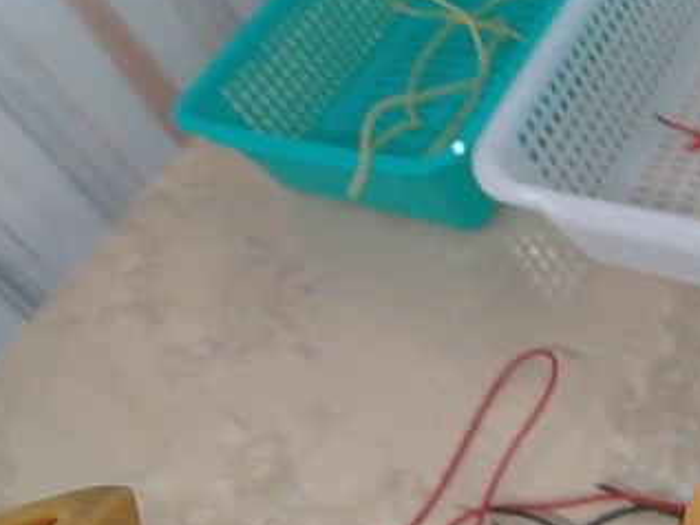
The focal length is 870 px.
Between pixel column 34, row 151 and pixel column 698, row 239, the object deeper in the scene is pixel column 34, row 151.
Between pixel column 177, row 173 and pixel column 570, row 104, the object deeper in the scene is pixel column 177, row 173.
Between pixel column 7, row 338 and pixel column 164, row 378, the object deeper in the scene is pixel column 7, row 338.
